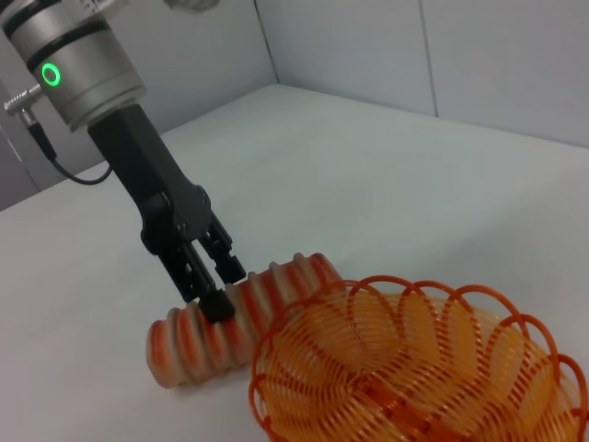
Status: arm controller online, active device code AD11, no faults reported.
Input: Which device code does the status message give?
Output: AD11
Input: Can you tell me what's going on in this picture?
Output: A robot arm with a black gripper is reaching down to a ridged, reddish-brown loaf-like item beside an orange woven basket on a white surface.
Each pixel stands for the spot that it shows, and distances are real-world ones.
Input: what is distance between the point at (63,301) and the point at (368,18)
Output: Around 461 mm
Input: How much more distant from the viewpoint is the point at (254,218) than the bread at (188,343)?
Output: Around 195 mm
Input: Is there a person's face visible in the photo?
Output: No, there is no face in view.
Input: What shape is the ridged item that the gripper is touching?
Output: It is a long, rounded cylinder, like a loaf or a roll.
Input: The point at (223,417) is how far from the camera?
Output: Around 355 mm
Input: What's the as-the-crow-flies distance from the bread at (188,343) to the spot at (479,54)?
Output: Around 386 mm
